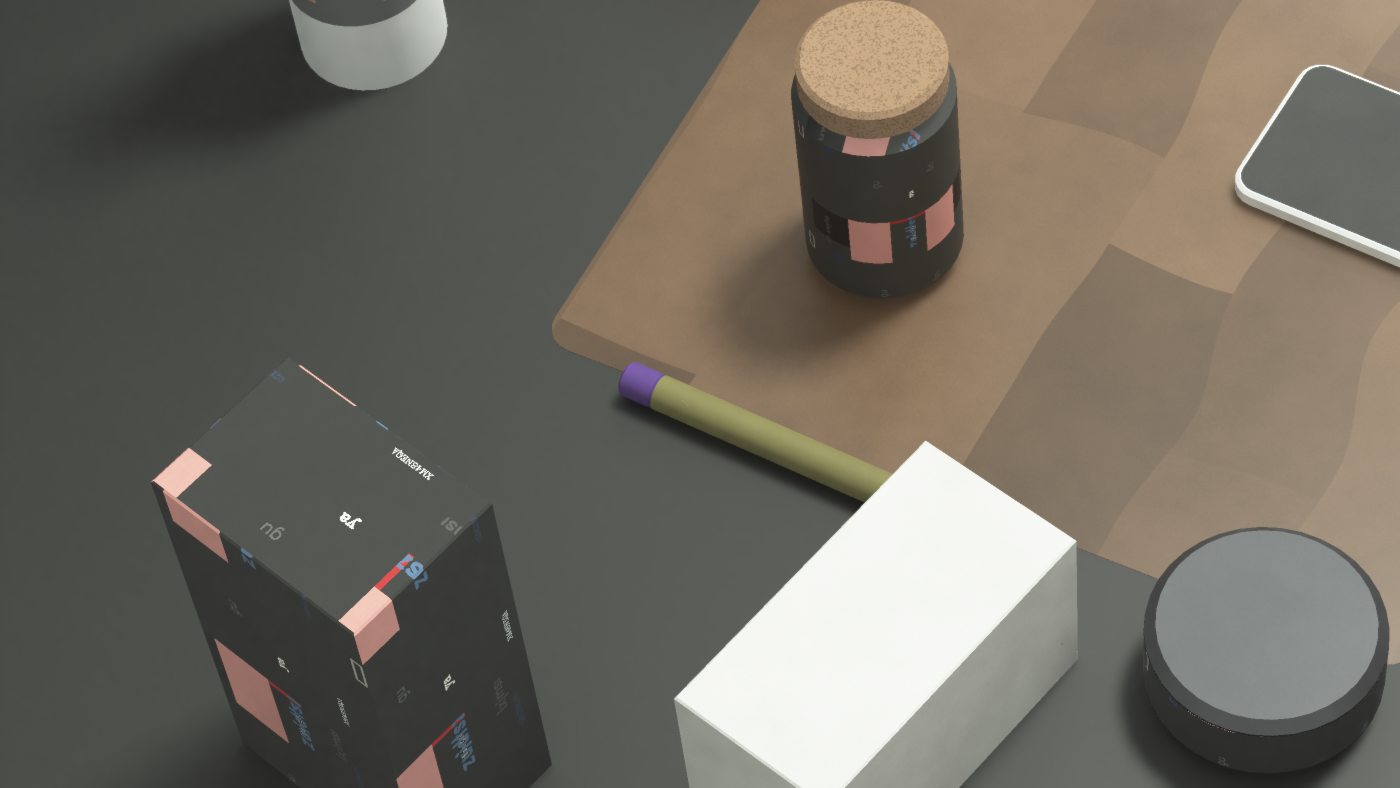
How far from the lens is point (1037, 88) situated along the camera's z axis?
1.596 meters

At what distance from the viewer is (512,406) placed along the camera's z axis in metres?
1.530

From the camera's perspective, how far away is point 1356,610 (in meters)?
1.408

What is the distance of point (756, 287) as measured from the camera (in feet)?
5.092

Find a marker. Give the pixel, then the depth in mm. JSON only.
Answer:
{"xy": [751, 432], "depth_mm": 1498}

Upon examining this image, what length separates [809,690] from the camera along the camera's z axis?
4.449ft

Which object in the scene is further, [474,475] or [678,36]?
[678,36]

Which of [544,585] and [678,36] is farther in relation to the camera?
[678,36]

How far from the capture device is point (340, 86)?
162.6 centimetres

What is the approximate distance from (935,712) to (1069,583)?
0.239 feet

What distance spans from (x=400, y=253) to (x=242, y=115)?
0.325 feet

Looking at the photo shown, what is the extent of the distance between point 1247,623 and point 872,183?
21.4 cm

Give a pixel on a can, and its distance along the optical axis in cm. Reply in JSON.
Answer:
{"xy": [1265, 650], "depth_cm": 140.2}

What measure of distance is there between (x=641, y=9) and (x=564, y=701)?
323mm

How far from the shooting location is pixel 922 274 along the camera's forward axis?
5.020 ft

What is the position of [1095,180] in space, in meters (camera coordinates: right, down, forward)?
(0.153, -0.083, 1.568)

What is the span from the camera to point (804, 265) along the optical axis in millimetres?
1556

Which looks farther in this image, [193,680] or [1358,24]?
[1358,24]

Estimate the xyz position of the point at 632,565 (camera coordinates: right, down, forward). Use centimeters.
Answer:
(-2.5, 6.3, 148.5)
